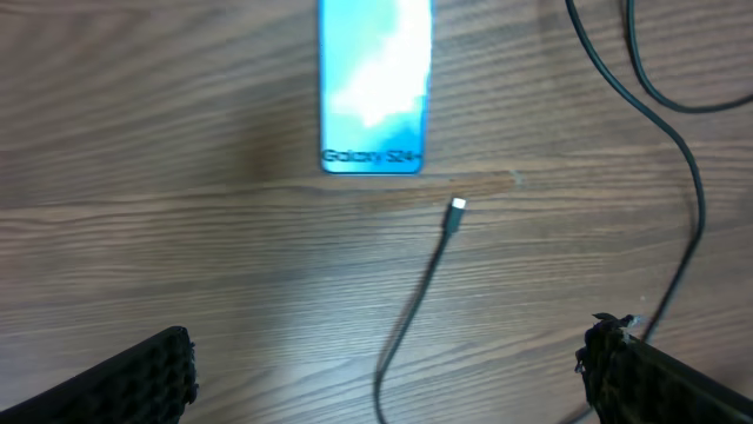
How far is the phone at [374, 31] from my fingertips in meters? 0.225
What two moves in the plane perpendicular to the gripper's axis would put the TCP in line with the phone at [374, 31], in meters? 0.002 left, 0.069 up
